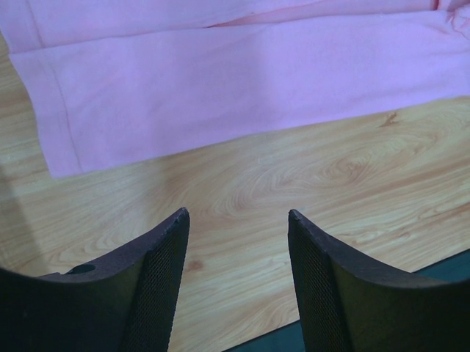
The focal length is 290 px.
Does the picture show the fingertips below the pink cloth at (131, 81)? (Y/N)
Y
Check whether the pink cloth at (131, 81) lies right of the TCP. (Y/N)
N
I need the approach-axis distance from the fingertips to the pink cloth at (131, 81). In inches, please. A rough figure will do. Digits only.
6
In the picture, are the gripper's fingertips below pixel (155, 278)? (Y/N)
N
